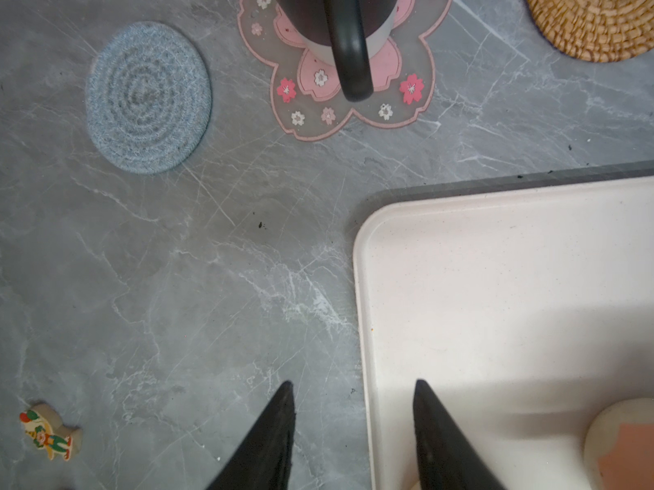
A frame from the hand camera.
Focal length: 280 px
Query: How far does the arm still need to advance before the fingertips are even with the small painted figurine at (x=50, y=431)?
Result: Approx. 3.4 in
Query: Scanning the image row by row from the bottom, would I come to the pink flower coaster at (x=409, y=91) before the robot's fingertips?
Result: No
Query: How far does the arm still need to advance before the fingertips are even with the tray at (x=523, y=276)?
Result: Approx. 3.9 in
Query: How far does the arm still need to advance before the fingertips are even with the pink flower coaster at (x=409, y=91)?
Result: Approx. 6.1 in
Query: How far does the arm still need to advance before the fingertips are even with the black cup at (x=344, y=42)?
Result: Approx. 3.0 in
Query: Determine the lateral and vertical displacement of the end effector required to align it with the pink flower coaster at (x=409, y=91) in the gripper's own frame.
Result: Right by 1.6 in / up by 3.5 in
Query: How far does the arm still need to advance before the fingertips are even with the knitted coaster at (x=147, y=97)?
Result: Approx. 7.0 in
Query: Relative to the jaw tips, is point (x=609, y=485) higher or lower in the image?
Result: Lower
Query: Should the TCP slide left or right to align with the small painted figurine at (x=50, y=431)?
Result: Left
